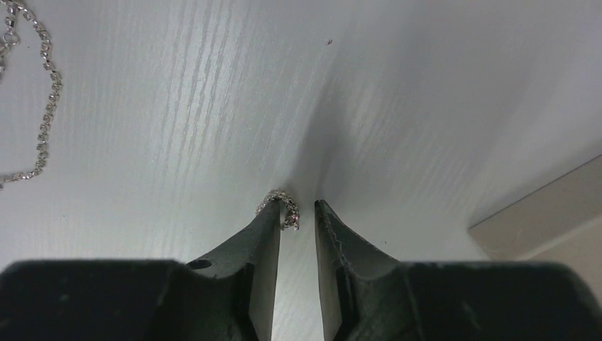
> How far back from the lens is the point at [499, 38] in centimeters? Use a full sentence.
Looking through the camera, the point at [499, 38] is about 12.4 centimeters away.
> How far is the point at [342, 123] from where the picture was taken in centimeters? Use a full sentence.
In camera coordinates, the point at [342, 123] has a depth of 13.7 centimeters.
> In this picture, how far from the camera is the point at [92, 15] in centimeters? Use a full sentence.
The camera depth at the point at [92, 15] is 12.3 centimeters.
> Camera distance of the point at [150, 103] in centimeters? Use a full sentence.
The z-distance from the camera to the point at [150, 103] is 13.5 centimeters.
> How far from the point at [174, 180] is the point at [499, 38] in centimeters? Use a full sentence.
The point at [174, 180] lies at a distance from the point at [499, 38] of about 15.5 centimeters.
